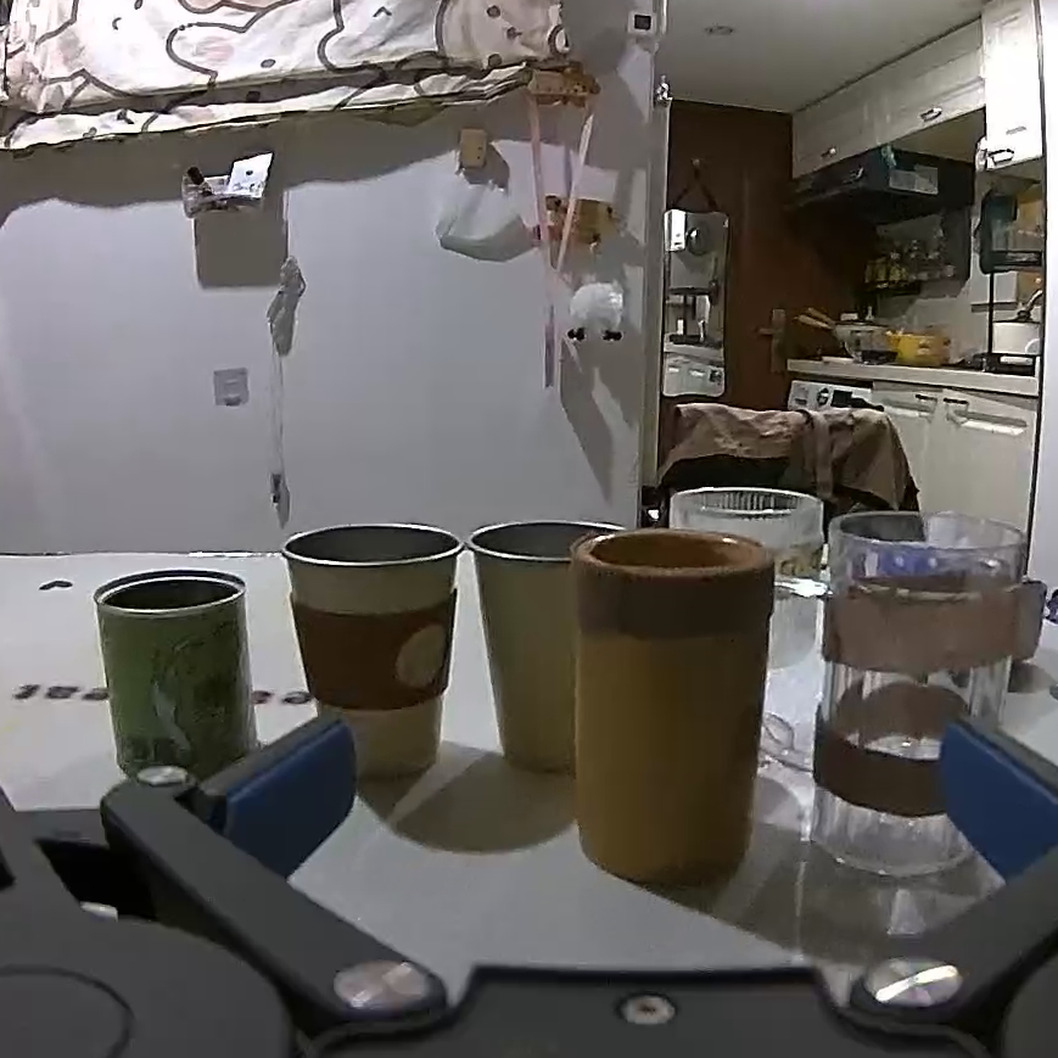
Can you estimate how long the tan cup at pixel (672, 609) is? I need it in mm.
About 131 millimetres.
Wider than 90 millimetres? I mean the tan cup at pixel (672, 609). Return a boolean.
False
